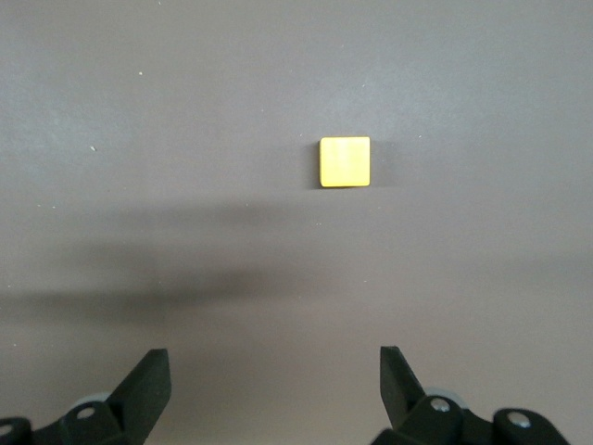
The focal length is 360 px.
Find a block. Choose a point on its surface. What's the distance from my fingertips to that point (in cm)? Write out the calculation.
Where the fingertips would meet: at (275, 354), depth ≈ 16.4 cm
Block: at (346, 162), depth ≈ 36.1 cm
Forward = object depth − fingertip depth = 36.1 − 16.4 = 19.7 cm
Right of the fingertips ≈ 5.8 cm
Down from the fingertips ≈ -12.1 cm
Distance = √(forward² + right² + down²) = √(19.7² + 5.8² + (-12.1)²) = 23.8 cm
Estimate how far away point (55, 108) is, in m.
0.408
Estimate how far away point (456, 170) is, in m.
0.404
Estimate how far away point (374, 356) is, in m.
0.448
